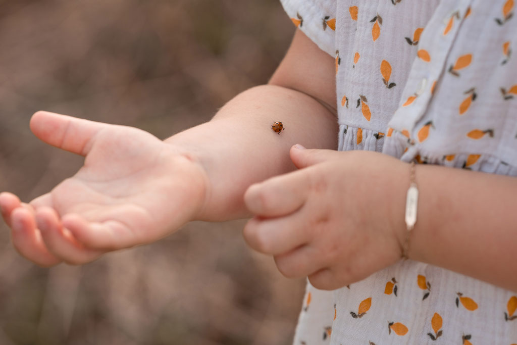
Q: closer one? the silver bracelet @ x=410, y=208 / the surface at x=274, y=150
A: The silver bracelet @ x=410, y=208
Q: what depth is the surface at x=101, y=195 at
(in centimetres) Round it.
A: 32 centimetres
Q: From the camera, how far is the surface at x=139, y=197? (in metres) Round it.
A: 0.32 metres
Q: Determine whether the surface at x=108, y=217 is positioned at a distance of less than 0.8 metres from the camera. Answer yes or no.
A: Yes
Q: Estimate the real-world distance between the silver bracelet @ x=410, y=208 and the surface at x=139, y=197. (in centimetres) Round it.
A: 12 centimetres
